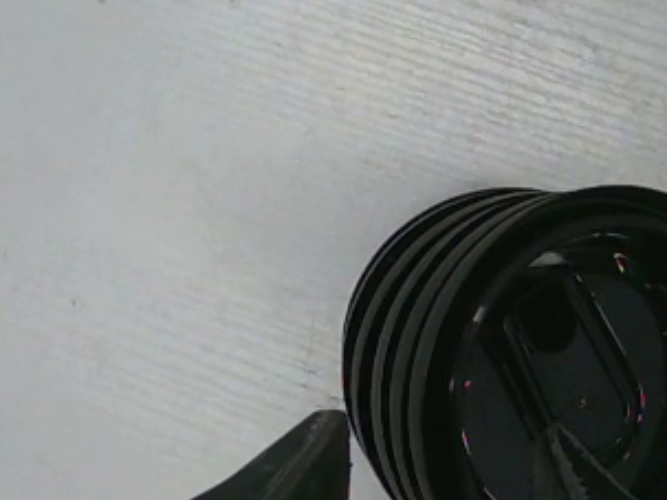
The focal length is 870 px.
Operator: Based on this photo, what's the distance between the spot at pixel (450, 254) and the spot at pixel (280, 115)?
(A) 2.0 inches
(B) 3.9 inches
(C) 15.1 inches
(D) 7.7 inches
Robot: B
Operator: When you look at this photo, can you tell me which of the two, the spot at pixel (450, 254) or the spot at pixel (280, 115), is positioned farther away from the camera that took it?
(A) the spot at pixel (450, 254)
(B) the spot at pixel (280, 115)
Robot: B
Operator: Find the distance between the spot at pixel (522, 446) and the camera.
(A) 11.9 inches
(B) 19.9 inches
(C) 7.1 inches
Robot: C
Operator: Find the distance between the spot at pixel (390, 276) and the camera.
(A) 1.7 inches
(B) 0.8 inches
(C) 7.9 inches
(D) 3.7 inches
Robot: C
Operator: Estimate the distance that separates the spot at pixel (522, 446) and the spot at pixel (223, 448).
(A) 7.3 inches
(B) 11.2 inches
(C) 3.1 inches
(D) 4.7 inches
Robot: D
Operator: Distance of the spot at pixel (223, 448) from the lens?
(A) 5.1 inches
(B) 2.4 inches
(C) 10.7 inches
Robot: C
